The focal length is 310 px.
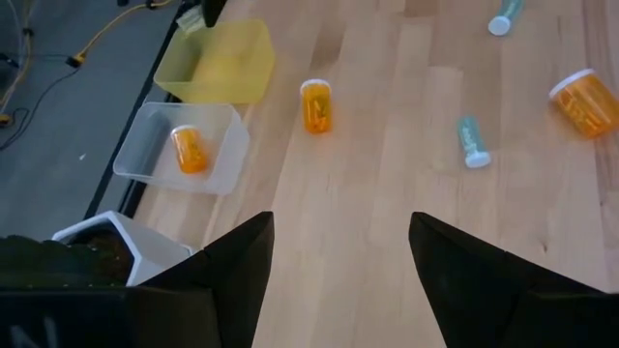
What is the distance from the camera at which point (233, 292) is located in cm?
7.1

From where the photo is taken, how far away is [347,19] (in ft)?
1.782

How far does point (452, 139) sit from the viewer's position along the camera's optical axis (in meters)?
0.405

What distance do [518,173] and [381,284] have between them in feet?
0.681

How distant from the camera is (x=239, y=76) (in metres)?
0.556

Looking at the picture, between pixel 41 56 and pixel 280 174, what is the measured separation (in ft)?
10.929

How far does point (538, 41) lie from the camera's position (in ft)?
1.393

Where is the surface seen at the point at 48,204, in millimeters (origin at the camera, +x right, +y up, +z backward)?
(-1641, -167, -1929)

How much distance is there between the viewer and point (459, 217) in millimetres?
365

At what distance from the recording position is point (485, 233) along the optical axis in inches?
13.82

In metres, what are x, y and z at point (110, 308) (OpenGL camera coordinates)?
(-0.023, -0.015, -0.035)

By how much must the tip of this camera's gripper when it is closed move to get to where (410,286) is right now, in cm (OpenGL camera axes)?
(10.0, -10.4, -24.2)

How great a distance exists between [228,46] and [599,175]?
0.577 meters

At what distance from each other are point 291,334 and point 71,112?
2615 millimetres

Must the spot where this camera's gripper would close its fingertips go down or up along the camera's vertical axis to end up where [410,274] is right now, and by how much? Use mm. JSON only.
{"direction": "down", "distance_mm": 91}

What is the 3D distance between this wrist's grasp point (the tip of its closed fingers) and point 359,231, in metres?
0.291

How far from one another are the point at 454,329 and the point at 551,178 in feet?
1.194

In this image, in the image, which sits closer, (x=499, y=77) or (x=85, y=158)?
(x=499, y=77)

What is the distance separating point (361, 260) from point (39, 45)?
365.2cm

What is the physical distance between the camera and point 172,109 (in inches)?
20.20

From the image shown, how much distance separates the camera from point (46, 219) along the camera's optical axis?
1.882m

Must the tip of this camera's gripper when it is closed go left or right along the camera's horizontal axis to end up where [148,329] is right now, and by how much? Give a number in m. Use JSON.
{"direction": "left", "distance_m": 0.032}

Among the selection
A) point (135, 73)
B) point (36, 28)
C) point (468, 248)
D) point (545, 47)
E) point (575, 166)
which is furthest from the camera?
point (36, 28)

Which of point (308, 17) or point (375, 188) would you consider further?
point (308, 17)

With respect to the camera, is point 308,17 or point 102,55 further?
point 102,55

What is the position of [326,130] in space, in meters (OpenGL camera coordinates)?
(0.021, 0.069, -0.462)

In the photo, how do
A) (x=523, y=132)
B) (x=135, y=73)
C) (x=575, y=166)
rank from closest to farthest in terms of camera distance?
1. (x=575, y=166)
2. (x=523, y=132)
3. (x=135, y=73)
